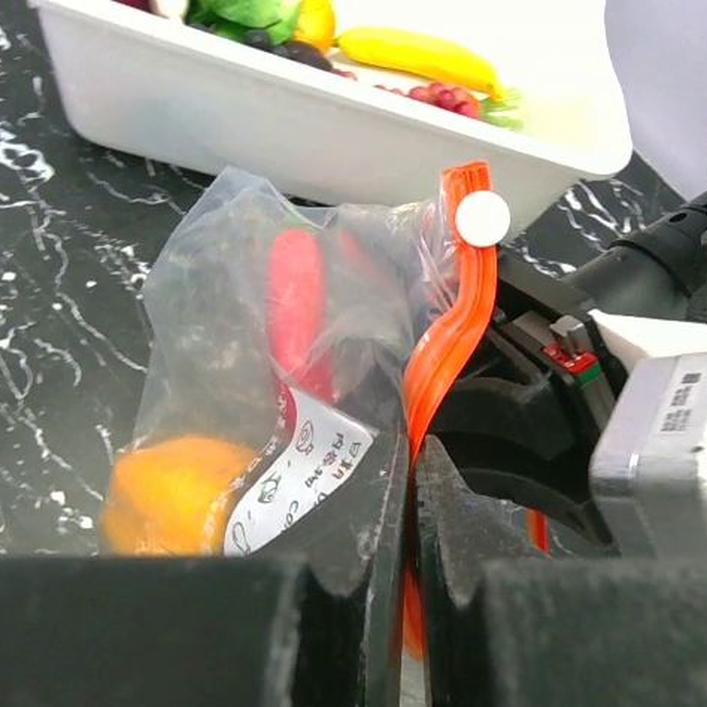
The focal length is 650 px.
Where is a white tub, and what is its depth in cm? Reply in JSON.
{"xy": [178, 97], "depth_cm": 41.8}
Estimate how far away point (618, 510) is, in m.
0.126
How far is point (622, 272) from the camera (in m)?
0.204
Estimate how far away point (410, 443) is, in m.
0.132
